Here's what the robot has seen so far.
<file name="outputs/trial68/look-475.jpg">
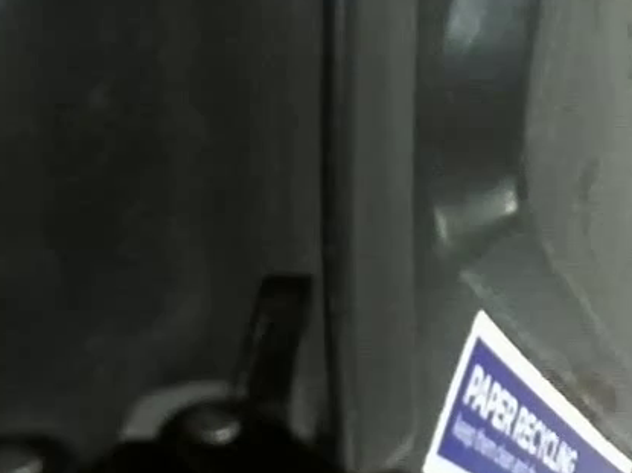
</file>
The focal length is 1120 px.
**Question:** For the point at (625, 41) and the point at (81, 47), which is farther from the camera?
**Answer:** point at (625, 41)

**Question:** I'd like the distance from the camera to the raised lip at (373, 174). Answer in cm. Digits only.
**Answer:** 15

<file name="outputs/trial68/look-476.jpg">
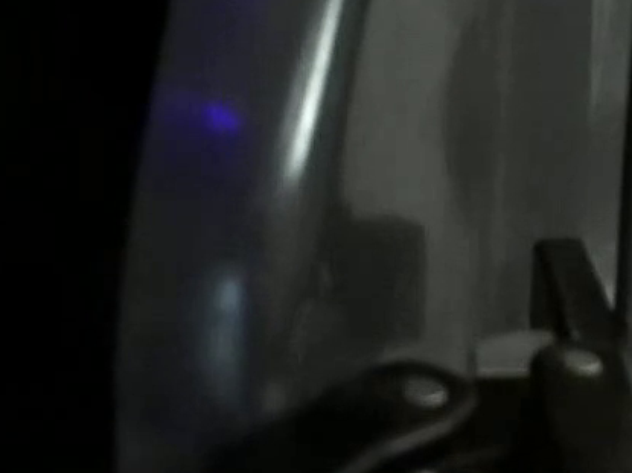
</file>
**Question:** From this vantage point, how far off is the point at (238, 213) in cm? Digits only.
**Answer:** 13

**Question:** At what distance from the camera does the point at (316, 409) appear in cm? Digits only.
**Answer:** 12

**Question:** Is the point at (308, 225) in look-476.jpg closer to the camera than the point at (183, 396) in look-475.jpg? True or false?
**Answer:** true

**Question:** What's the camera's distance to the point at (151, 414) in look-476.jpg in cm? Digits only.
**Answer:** 12

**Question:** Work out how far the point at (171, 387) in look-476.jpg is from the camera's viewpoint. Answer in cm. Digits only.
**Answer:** 12

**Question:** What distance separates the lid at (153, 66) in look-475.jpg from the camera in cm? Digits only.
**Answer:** 15

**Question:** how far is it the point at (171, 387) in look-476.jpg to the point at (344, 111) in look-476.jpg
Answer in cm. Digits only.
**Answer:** 4

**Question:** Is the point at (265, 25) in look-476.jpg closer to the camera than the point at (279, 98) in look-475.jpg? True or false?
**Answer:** true

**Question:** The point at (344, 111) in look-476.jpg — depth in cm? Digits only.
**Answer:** 13

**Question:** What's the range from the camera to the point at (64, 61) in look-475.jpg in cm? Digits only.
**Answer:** 14

